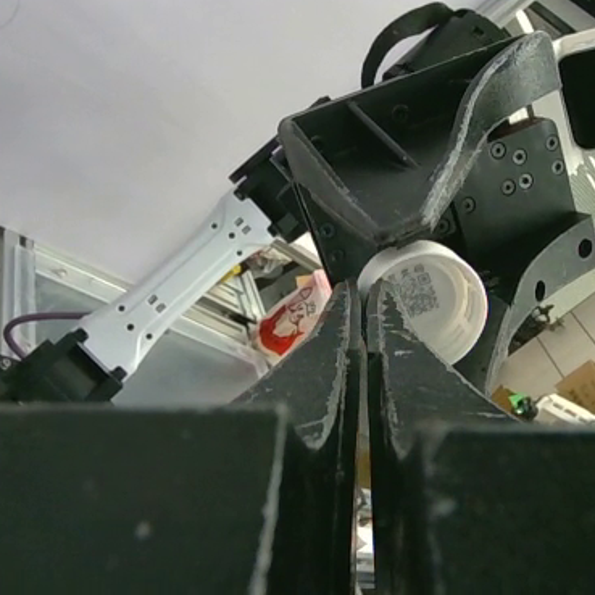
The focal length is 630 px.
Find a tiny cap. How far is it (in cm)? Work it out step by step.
Location: (439, 287)
Endpoints: (380, 251), (480, 331)
Size in the image = √((480 − 380)² + (331 − 251)²) = 128 px
Actual size ≈ 3.2 cm
Distance from the camera = focal length × actual size ÷ size in the image = 630 × 3.2 ÷ 128 = 15.8 cm
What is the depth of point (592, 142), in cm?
26.8
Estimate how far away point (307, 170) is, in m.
0.19
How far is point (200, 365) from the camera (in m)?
0.96
